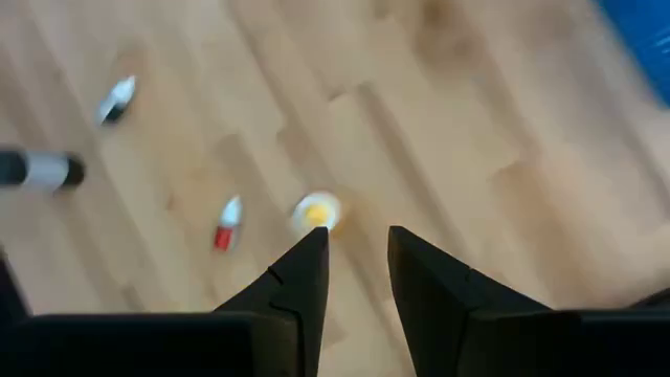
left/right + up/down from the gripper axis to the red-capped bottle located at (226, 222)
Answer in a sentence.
To center the red-capped bottle located at (226, 222) on the tool axis, the gripper moves 10.7 cm left and 8.1 cm down.
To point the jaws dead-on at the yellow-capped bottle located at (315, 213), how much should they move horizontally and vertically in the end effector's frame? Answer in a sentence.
Move the gripper 2.7 cm left and 7.5 cm down.
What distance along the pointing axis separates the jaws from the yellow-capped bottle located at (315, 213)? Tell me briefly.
About 18.7 cm along the axis.
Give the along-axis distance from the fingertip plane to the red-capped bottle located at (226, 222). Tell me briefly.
Approx. 18.0 cm.
